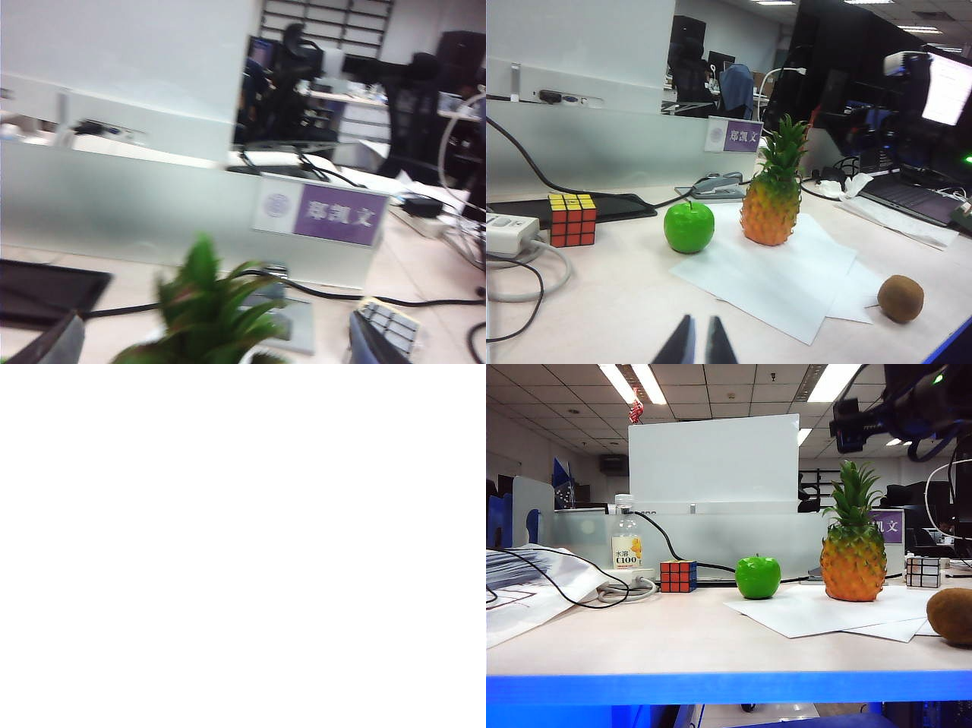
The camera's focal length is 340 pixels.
Along the gripper's pointing direction, the crown seen at 208,314 lies ahead of the fingertips by 5.2 cm.
The off-center distance of the crown seen at 208,314 from the gripper centerline is 1.2 cm to the left.
